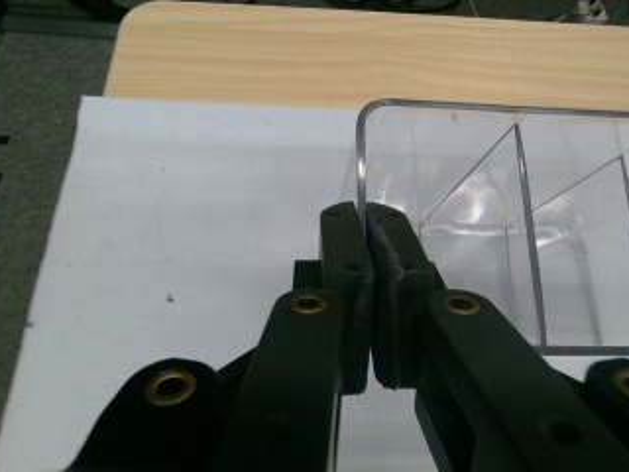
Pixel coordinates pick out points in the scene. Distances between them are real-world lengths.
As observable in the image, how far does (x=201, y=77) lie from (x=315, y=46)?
0.075 meters

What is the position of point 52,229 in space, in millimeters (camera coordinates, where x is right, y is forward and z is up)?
(-122, 202, 3)

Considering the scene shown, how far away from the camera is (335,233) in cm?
10.1

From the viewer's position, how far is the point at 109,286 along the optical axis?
0.638ft

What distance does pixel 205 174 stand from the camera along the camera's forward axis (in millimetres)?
217

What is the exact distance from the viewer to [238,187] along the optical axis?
21.5 centimetres

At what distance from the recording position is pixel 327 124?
230mm

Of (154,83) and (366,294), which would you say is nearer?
(366,294)

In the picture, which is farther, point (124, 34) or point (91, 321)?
point (124, 34)

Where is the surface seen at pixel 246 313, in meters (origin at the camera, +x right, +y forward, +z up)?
(-0.030, 0.192, -0.035)

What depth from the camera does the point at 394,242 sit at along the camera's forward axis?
0.308 feet

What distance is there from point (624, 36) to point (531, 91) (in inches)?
3.58

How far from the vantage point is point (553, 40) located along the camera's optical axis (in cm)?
28.3

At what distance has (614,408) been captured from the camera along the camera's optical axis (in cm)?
5.5

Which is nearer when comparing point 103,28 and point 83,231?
point 83,231

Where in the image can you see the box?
(545, 225)

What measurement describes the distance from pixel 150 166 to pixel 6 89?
3.456ft

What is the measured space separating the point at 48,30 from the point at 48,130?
27.8 centimetres
